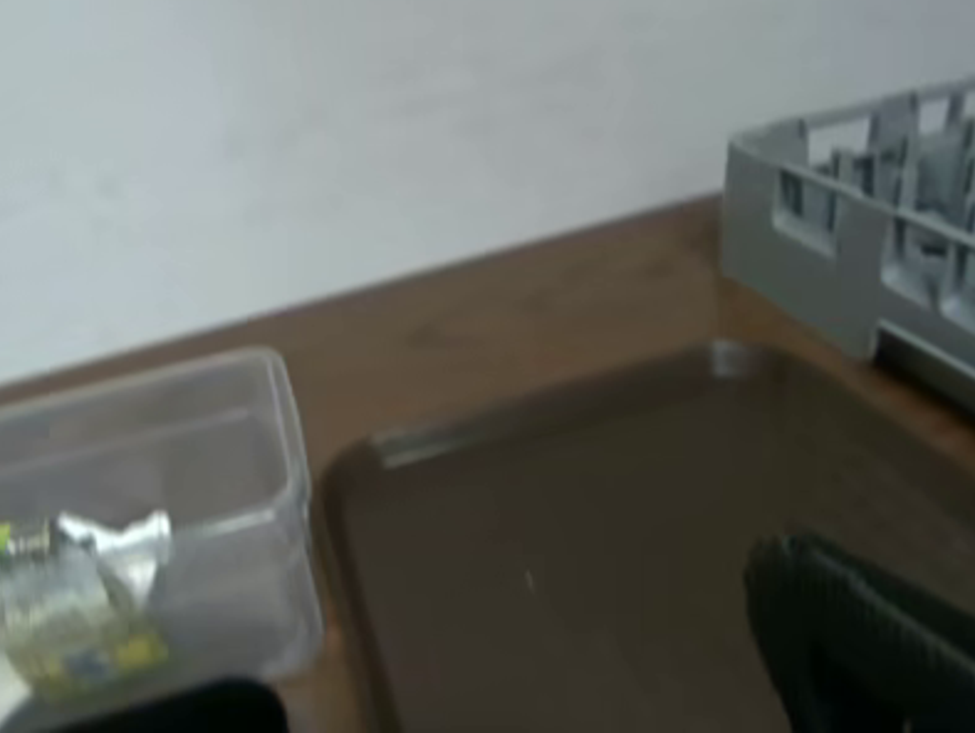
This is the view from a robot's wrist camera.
Is the brown tray near <545, 526> on the gripper's right or left side?
Right, as far as I can tell.
the depth at the brown tray near <545, 526>?
Its depth is about 16.0in.
